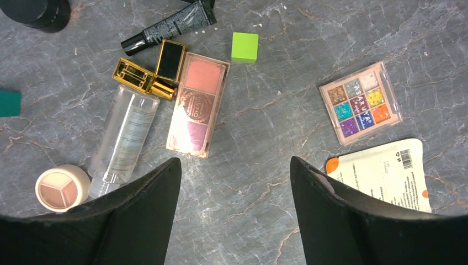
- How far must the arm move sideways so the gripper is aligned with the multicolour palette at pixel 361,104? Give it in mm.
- 137 millimetres to the right.
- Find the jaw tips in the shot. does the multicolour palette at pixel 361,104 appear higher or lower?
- The multicolour palette at pixel 361,104 is higher in the shot.
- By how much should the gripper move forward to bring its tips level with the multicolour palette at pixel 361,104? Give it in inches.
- The multicolour palette at pixel 361,104 is 4.1 inches ahead.
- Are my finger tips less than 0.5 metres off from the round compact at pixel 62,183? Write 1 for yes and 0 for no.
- 1
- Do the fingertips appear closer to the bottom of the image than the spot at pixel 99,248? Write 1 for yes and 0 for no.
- 0.
